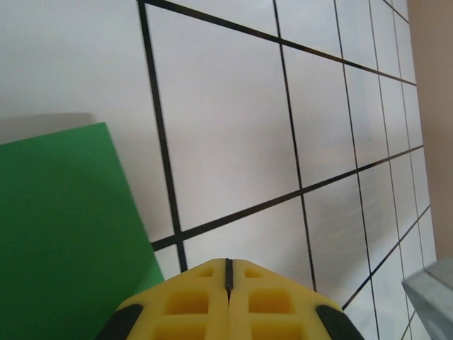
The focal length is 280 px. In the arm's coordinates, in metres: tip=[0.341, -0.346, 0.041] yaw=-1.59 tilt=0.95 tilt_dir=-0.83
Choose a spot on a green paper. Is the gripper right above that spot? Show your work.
Green paper: pixel (76, 251)
Going straight down, the gripper lands at: (174, 261)
Offset right in the image ~ -0.039 m
Offset up in the image ~ 0.007 m
Image right, in the arm's axes = (cos(yaw), sin(yaw)) = (cos(-1.59), sin(-1.59)) = (-0.019, -1.000)
Image up, in the arm's axes = (-sin(yaw), cos(yaw)) = (1.000, -0.019)
Move = offset right * image right + offset up * image up = -0.039 * (-0.019, -1.000) + 0.007 * (1.000, -0.019) = (0.008, 0.039) m
Target = tip + move = (0.341, -0.346) + (0.008, 0.039) = (0.349, -0.307) m
Length of the move = sqrt(0.008**2 + 0.039**2) = 0.040 m
Lined up (within 0.02 m)? 0.040 >= 0.02, so no
